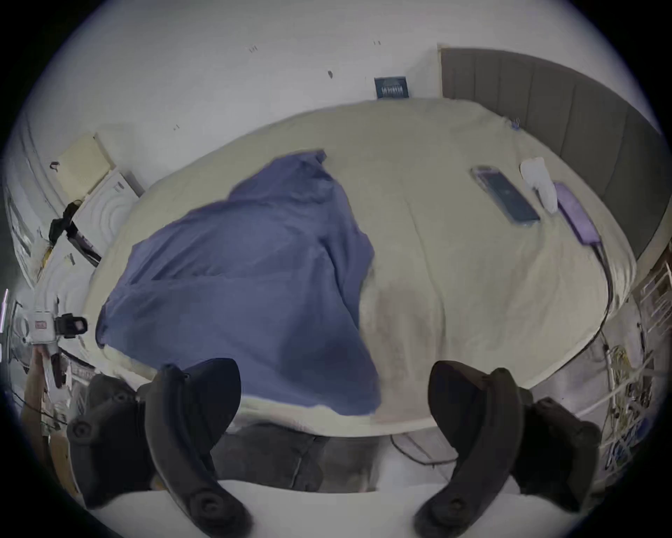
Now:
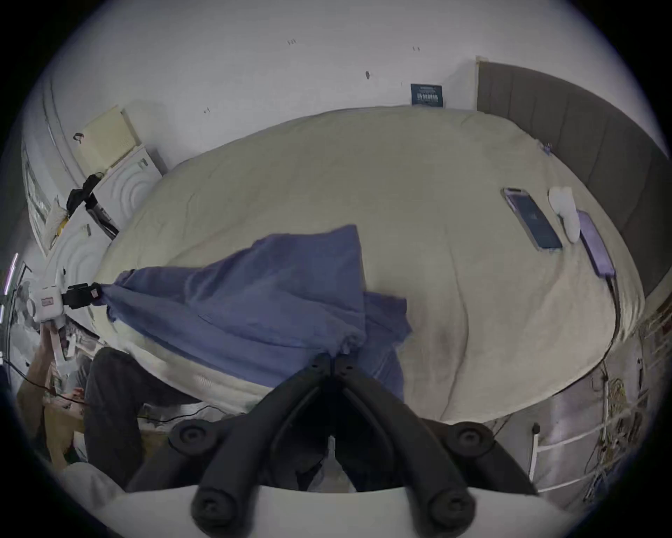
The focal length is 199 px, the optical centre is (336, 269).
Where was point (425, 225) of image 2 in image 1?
[390, 214]
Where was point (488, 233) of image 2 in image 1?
[459, 214]
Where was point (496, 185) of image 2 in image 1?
[465, 165]
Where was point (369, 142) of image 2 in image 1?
[332, 139]
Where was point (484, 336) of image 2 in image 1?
[464, 322]
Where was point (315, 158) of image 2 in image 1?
hidden
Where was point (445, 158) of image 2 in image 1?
[410, 146]
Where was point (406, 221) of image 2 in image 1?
[370, 213]
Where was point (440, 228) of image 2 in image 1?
[406, 215]
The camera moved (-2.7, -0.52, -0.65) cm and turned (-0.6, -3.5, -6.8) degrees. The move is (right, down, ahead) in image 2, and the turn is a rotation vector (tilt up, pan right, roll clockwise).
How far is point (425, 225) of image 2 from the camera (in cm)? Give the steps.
Same point in image 1: (390, 214)
Lens distortion: too large to triangulate
Depth by eye ≈ 25.3 cm
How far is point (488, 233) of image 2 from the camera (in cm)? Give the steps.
Same point in image 1: (459, 214)
Lens distortion: too large to triangulate
Depth by eye ≈ 22.5 cm
